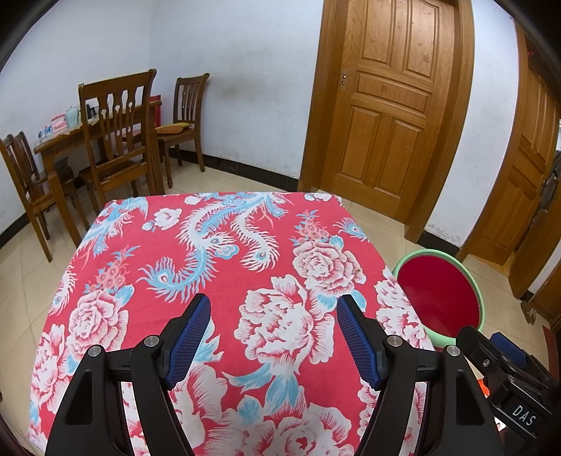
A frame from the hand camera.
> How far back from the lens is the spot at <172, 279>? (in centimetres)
The spot at <172, 279> sits about 27.8 cm away.
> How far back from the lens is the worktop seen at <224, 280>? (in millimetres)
288 mm.
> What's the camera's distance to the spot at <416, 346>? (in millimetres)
The depth is 224 mm.
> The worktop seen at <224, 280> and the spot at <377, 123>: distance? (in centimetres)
Roughly 150.5 cm in a straight line.
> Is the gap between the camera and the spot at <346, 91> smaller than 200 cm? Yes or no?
Yes
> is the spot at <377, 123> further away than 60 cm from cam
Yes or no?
Yes
